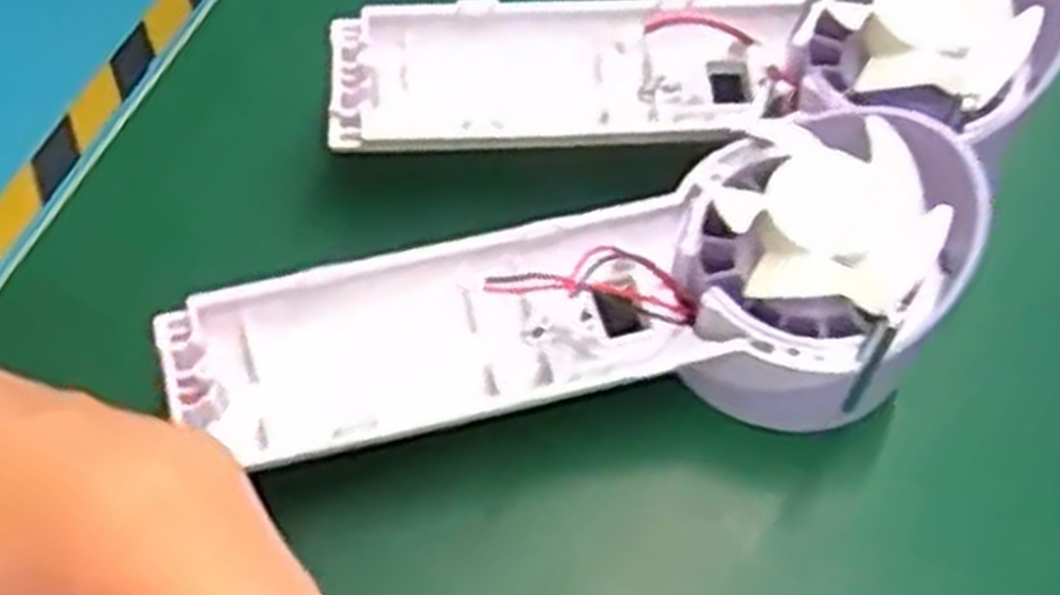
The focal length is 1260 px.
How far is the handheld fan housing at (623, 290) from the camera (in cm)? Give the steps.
Endpoints: (166, 400), (985, 238)
True size ≈ 18.5 cm
Apparent size = √((985 − 166)² + (400 − 238)²) = 835 px
Depth = focal length × true size ÷ apparent size = 1260 × 18.5 ÷ 835 = 27.9 cm
